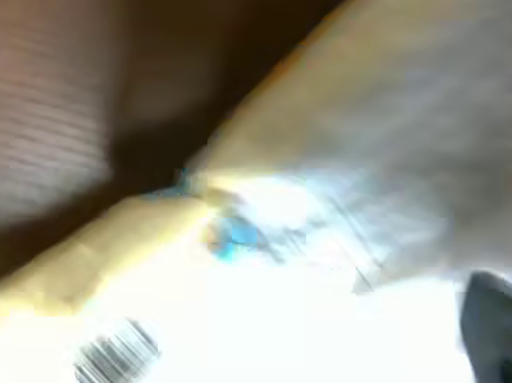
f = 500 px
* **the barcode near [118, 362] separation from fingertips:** 4 centimetres
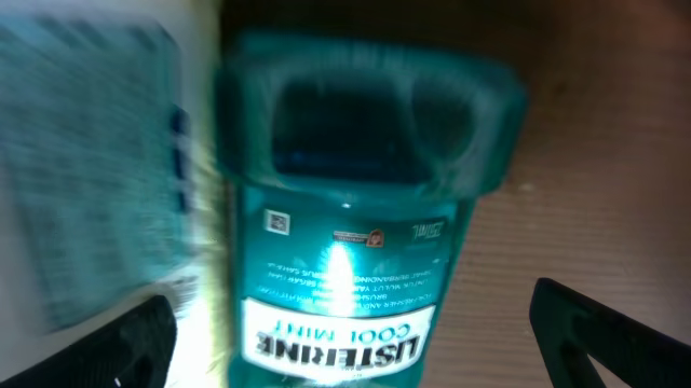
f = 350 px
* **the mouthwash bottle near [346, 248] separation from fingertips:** 2 centimetres
